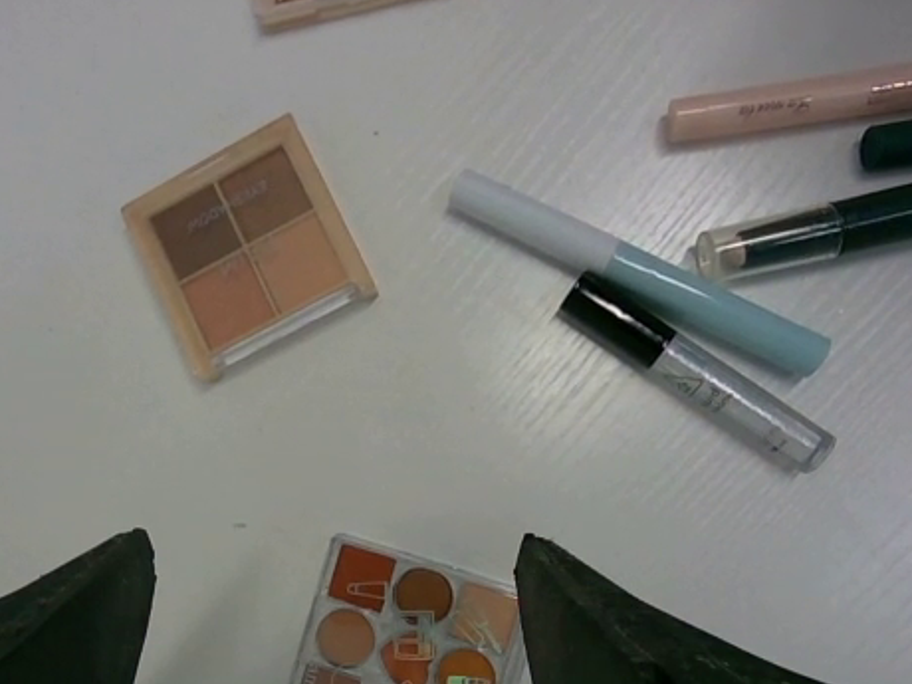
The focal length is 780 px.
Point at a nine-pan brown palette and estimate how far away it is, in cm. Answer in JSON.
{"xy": [411, 651], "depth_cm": 25.2}
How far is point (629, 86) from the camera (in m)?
0.248
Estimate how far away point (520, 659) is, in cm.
24.8
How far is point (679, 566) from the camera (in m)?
0.242
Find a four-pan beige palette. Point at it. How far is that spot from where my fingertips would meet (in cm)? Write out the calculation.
Where the fingertips would meet: at (332, 552), depth ≈ 14.9 cm
Four-pan beige palette: at (244, 240), depth ≈ 26.2 cm
Forward = object depth - fingertip depth = 26.2 - 14.9 = 11.3 cm
Right of the fingertips ≈ -3.5 cm
Down from the fingertips ≈ -9.1 cm
Straight-line distance = sqrt(forward^2 + right^2 + down^2) = sqrt(11.3^2 + (-3.5)^2 + (-9.1)^2) = 14.9 cm
